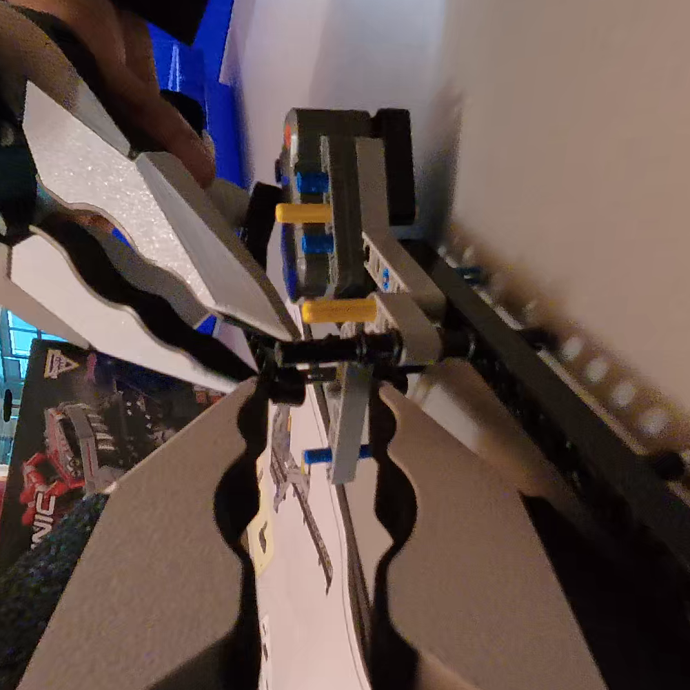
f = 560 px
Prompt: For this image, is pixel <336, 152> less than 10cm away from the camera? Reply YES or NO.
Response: NO

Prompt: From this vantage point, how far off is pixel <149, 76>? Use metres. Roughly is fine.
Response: about 0.24m

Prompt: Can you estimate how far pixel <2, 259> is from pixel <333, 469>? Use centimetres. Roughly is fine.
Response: about 14cm

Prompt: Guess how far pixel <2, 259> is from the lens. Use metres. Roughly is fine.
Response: about 0.19m

